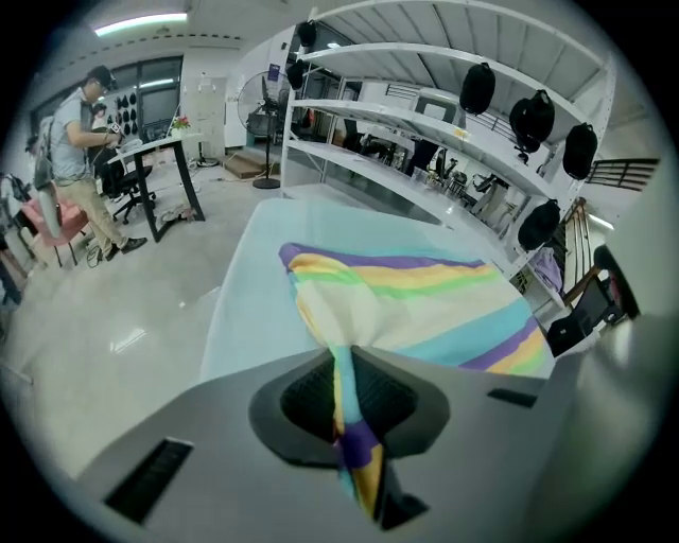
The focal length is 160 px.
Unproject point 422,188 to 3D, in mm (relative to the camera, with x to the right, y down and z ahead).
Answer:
(592, -587, 987)

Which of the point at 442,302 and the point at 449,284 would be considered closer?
the point at 442,302

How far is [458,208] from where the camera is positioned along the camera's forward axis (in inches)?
38.06

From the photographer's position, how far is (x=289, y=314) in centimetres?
14.8

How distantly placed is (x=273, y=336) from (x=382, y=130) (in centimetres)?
245.1

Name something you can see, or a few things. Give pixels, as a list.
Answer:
- person [84,133]

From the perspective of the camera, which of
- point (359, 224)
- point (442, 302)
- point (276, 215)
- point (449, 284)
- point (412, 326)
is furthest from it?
point (359, 224)

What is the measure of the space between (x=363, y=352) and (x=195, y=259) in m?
1.315

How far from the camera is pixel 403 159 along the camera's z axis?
182.0 cm

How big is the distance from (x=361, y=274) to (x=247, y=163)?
315.0cm

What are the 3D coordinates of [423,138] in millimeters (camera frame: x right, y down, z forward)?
(676, -1064, 974)

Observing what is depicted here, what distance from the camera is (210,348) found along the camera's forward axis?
106 millimetres

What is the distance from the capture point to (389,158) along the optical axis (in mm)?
2544

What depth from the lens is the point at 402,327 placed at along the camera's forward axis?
0.482 ft

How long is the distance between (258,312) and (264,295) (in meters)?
0.020

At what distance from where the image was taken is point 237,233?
117.0cm

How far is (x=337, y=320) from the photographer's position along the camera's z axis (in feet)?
0.440

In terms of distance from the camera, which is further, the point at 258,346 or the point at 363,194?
the point at 363,194
